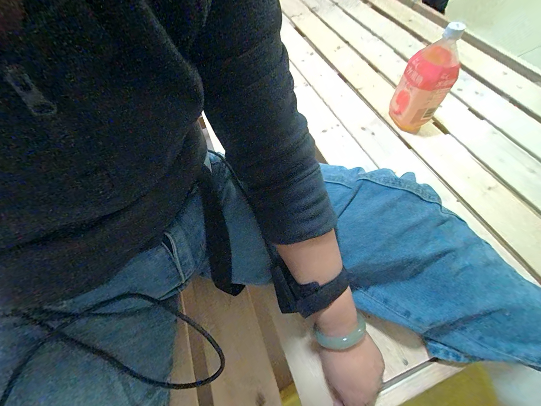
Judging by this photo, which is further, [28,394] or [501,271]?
[501,271]

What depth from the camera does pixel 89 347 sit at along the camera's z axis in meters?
0.269

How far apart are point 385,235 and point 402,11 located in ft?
3.102

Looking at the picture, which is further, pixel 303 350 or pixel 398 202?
pixel 303 350

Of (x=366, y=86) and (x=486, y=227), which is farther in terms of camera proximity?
(x=366, y=86)

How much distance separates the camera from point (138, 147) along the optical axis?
0.303 metres

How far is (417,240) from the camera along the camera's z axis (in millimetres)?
300

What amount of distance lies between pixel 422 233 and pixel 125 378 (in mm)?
409

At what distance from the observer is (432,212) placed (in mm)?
303

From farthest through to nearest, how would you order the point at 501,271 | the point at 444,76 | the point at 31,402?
the point at 444,76 → the point at 501,271 → the point at 31,402

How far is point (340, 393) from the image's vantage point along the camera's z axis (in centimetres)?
28.2

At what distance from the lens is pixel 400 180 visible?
302 mm

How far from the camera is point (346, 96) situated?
639mm

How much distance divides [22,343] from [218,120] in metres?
0.329

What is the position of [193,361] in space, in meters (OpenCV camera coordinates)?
(-0.124, 0.255, 0.369)

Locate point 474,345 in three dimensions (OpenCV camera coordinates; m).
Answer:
(0.274, 0.192, 0.309)

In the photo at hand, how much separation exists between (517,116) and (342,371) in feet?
2.630

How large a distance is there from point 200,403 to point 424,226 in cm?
40.6

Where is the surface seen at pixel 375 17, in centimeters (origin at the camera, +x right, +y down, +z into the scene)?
(40.2, -71.0, 87.8)

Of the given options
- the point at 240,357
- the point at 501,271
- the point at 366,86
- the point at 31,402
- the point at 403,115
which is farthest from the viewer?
the point at 366,86

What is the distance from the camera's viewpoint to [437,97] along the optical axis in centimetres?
49.6

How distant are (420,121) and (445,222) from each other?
0.366 metres

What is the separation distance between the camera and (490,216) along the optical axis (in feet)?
1.585
